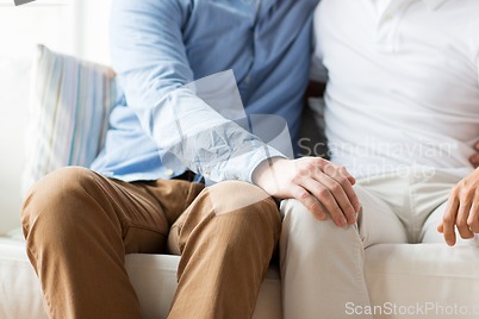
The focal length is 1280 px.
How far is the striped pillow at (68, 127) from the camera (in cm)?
256.7
